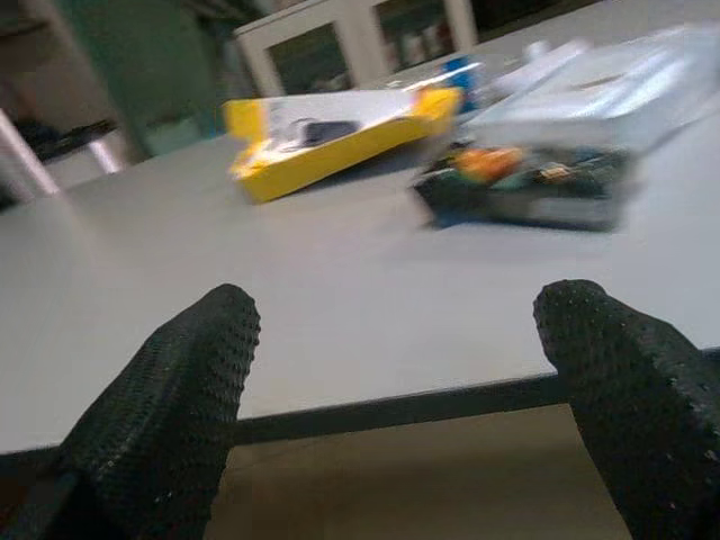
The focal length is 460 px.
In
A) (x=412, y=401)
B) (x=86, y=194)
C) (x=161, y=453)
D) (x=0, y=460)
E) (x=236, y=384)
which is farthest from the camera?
(x=86, y=194)

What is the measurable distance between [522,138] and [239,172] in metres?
0.24

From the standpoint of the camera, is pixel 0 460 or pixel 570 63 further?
pixel 570 63

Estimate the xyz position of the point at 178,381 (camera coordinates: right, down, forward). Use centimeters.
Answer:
(-2.7, 1.6, 6.6)

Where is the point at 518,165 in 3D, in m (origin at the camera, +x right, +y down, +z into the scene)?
(0.075, -0.051, 0.227)

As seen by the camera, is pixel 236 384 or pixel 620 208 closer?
pixel 236 384

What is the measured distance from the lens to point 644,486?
0.07 m

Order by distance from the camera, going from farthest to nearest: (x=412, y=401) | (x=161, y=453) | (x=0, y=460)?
(x=0, y=460) > (x=412, y=401) > (x=161, y=453)

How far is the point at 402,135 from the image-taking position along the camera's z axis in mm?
351

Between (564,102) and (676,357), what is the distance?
257 millimetres

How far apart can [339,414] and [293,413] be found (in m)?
0.02

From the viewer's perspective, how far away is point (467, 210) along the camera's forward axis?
0.25 m

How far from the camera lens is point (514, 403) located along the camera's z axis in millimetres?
166

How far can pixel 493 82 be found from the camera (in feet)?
1.31

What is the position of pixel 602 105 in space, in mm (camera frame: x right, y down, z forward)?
(136, -95, 263)

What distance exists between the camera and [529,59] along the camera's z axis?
398 mm

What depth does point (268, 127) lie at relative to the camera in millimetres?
429

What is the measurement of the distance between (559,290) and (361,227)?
8.02 inches

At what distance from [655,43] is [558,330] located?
1.049 ft

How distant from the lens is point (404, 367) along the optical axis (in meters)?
0.18

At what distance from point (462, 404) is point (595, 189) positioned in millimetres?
113

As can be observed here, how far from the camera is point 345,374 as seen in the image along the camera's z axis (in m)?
0.19

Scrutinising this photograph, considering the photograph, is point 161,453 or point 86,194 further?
point 86,194
